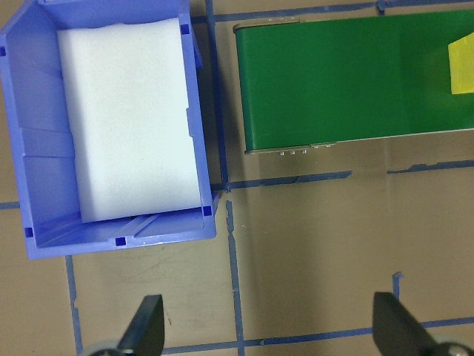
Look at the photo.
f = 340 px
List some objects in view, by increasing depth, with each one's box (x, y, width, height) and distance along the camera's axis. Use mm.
1. blue plastic bin: [0, 0, 216, 259]; 394 mm
2. green box: [235, 10, 239, 142]; 421 mm
3. white foam sheet: [58, 19, 143, 203]; 454 mm

